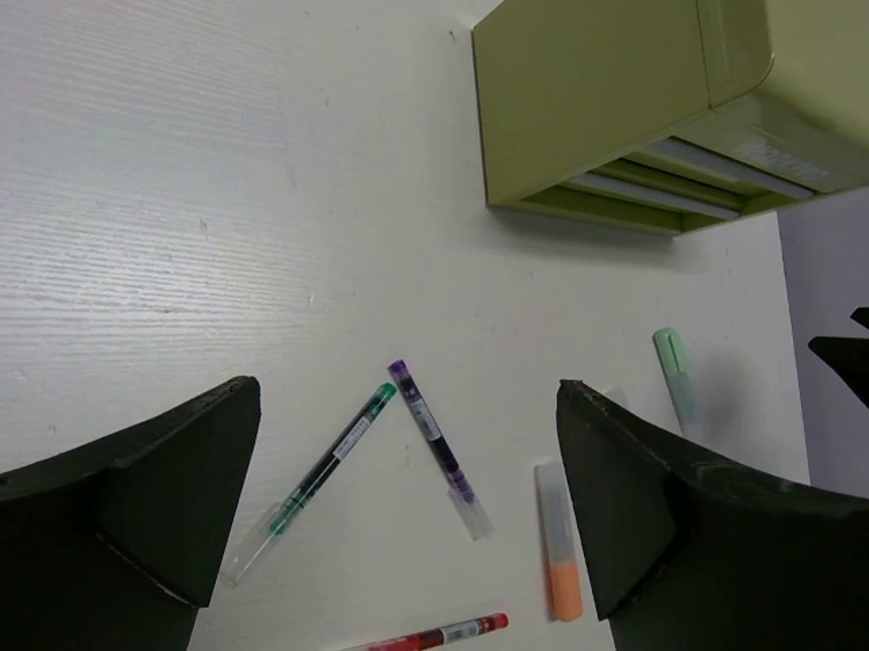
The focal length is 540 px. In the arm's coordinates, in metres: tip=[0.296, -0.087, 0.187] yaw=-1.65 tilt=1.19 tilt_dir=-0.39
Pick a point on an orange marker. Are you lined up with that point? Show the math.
Orange marker: at (550, 474)
Spot straight below the gripper: (222, 411)
Offset right in the picture ~ 0.257 m
Offset up in the picture ~ -0.041 m
Picture right, in the arm's axes = (cos(yaw), sin(yaw)) = (cos(-1.65), sin(-1.65)) = (-0.079, -0.997)
Picture up, in the arm's axes = (-sin(yaw), cos(yaw)) = (0.997, -0.079)
Move = offset right * picture right + offset up * picture up = 0.257 * (-0.079, -0.997) + (-0.041) * (0.997, -0.079) = (-0.061, -0.253) m
New position = tip + move = (0.296, -0.087) + (-0.061, -0.253) = (0.235, -0.340) m
Distance to move = sqrt((-0.061)**2 + (-0.253)**2) = 0.260 m
Lined up (within 0.02 m)? 0.260 >= 0.02, so no
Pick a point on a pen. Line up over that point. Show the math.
Pen: at (496, 623)
Spot straight below the gripper: (222, 411)
Offset right in the picture ~ 0.197 m
Offset up in the picture ~ -0.141 m
Picture right, in the arm's axes = (cos(yaw), sin(yaw)) = (cos(-1.65), sin(-1.65)) = (-0.079, -0.997)
Picture up, in the arm's axes = (-sin(yaw), cos(yaw)) = (0.997, -0.079)
Move = offset right * picture right + offset up * picture up = 0.197 * (-0.079, -0.997) + (-0.141) * (0.997, -0.079) = (-0.156, -0.185) m
New position = tip + move = (0.296, -0.087) + (-0.156, -0.185) = (0.140, -0.272) m
Distance to move = sqrt((-0.156)**2 + (-0.185)**2) = 0.242 m
Lined up already (within 0.02 m)? 0.242 >= 0.02, so no
